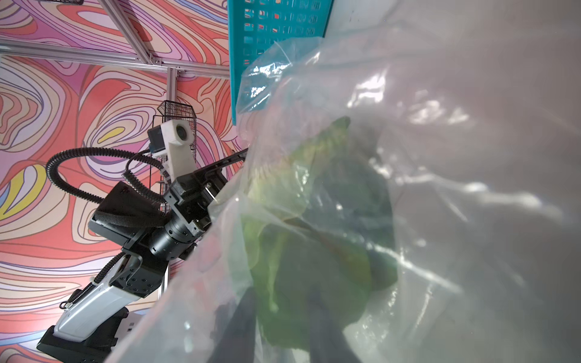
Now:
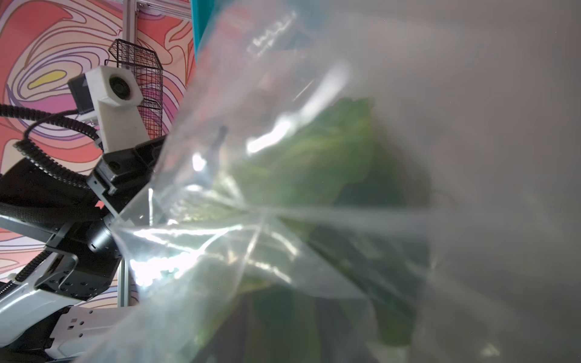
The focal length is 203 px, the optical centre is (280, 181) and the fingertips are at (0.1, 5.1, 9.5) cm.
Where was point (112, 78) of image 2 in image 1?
[177, 127]
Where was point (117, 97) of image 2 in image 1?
[180, 139]
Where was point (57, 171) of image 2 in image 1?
[144, 191]
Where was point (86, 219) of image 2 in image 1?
[155, 226]
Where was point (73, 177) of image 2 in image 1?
[153, 195]
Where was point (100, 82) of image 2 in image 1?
[171, 130]
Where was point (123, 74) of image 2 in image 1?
[183, 123]
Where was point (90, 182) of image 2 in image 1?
[166, 197]
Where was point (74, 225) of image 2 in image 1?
[145, 231]
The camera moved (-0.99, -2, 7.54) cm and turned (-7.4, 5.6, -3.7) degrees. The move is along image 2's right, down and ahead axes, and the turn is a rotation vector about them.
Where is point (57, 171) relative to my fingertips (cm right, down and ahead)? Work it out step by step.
In image 1: (144, 191)
Lens distortion: small
Corrected for the turn = (144, 191) rotated by (7.4, -5.6, 3.7) degrees = (113, 154)
Shift in x = 113 − 57 = 56 px
Pixels from centre = 113 − 280 = -167 px
Depth = (focal length × move right − pixels from centre × move ahead) ÷ shift = (203 × (-0.99) − (-167) × 7.54) ÷ 56 = (-200.97 − (-1259.18)) ÷ 56 = 1058.21 ÷ 56 = 18.9 cm
Right of the camera = (x − centre x) × depth ÷ focal length = (57 − 280) × 18.9 ÷ 203 = -20.8 cm
Down from the camera = (y − centre y) × depth ÷ focal length = (171 − 181) × 18.9 ÷ 203 = -0.9 cm
Offset = (right, down, depth) − fingertips = (-20.8, -0.9, 18.9) − (0.1, 5.1, 9.5) = (-20.9, -6.0, 9.4) cm
Between the fingers? no
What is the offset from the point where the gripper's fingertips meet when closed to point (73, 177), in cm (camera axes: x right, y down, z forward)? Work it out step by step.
In image 1: (153, 195)
Lens distortion: small
Corrected for the turn = (153, 195) rotated by (7.4, -5.6, 3.7) degrees = (123, 159)
Shift in x = 123 − 73 = 50 px
Pixels from centre = 123 − 280 = -157 px
Depth = (focal length × move right − pixels from centre × move ahead) ÷ shift = (203 × (-0.99) − (-157) × 7.54) ÷ 50 = (-200.97 − (-1183.78)) ÷ 50 = 982.81 ÷ 50 = 19.7 cm
Right of the camera = (x − centre x) × depth ÷ focal length = (73 − 280) × 19.7 ÷ 203 = -20.1 cm
Down from the camera = (y − centre y) × depth ÷ focal length = (177 − 181) × 19.7 ÷ 203 = -0.4 cm
Offset = (right, down, depth) − fingertips = (-20.1, -0.4, 19.7) − (0.1, 5.1, 9.5) = (-20.2, -5.5, 10.2) cm
Between the fingers? no
